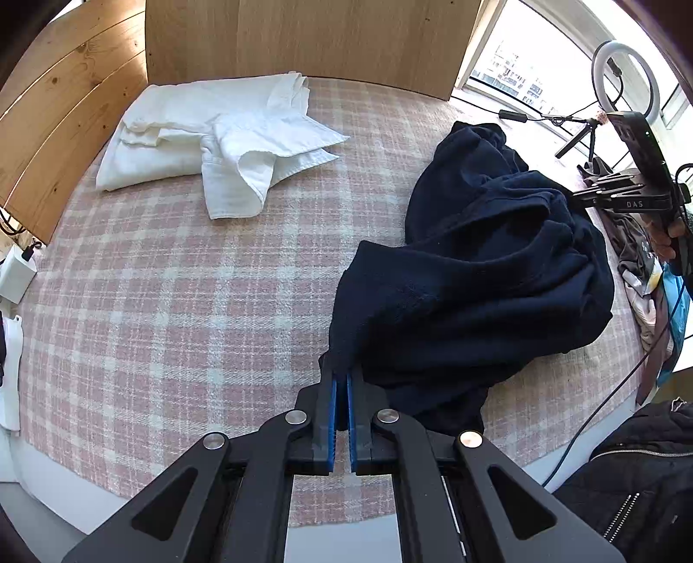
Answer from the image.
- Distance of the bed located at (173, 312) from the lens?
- 152 mm.
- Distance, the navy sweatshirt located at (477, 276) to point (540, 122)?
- 701 mm.
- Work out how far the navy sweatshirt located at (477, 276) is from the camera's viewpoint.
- 129 mm.
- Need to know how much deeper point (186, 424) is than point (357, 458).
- 68 mm.
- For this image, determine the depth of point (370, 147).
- 250 mm.
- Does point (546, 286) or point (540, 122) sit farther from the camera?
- Point (540, 122).
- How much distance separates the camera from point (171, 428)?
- 125 mm.
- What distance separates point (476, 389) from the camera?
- 147 mm.
